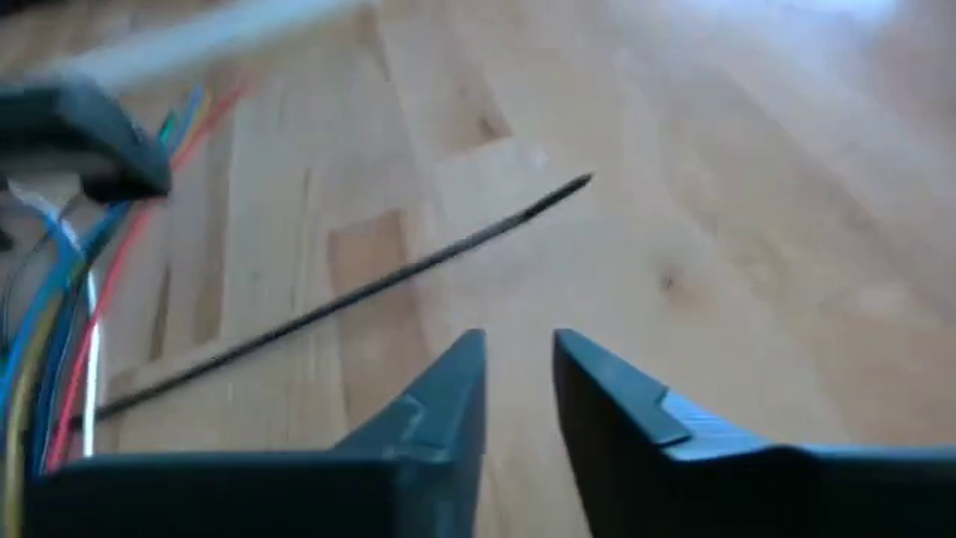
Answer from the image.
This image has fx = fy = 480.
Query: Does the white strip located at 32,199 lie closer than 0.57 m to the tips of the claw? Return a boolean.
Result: True
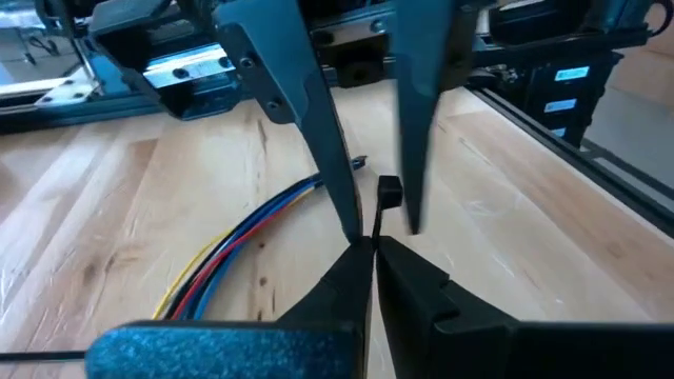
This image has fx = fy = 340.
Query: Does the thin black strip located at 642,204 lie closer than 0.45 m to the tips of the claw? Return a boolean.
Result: True
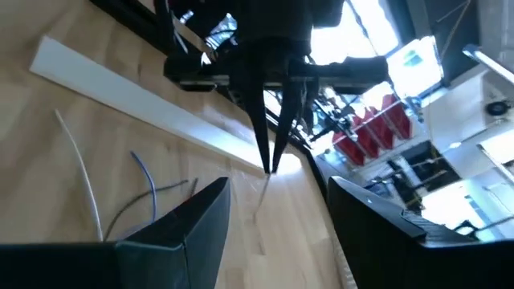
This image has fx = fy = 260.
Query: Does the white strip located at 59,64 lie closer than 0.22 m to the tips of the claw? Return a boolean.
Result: False
